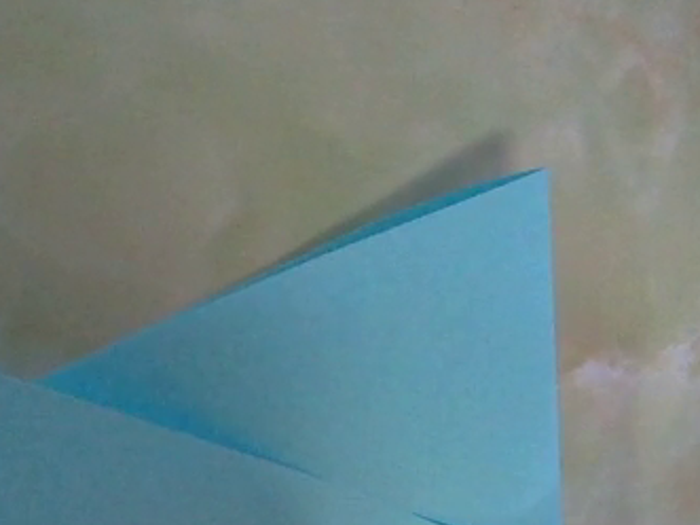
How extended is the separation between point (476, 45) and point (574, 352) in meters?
0.046

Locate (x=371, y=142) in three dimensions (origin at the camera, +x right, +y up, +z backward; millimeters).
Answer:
(2, 12, -85)

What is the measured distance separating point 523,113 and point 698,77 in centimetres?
4.1

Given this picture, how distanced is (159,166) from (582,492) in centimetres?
8.7

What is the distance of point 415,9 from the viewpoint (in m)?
0.086

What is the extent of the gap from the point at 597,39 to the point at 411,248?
0.132 feet

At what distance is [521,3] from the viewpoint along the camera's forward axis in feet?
0.318

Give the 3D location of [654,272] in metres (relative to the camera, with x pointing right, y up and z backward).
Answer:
(0.046, -0.002, -0.128)

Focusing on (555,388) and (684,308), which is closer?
(555,388)

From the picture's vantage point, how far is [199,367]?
0.246 feet

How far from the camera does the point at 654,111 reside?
0.119 meters

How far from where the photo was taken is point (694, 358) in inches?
5.61

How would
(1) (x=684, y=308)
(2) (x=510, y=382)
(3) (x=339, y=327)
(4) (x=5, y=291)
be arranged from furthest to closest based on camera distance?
(1) (x=684, y=308) > (2) (x=510, y=382) > (3) (x=339, y=327) > (4) (x=5, y=291)

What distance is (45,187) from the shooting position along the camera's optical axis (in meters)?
0.063

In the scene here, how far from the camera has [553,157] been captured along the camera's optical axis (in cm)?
10.6

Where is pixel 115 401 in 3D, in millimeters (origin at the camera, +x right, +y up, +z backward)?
(-20, -12, -70)

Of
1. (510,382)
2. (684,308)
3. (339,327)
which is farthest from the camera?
(684,308)

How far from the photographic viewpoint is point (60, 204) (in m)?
0.064

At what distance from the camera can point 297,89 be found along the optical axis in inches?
3.07

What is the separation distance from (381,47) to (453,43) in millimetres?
10

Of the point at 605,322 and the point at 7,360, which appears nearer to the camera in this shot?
the point at 7,360

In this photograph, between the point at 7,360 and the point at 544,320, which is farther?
the point at 544,320

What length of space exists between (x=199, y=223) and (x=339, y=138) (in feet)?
0.057
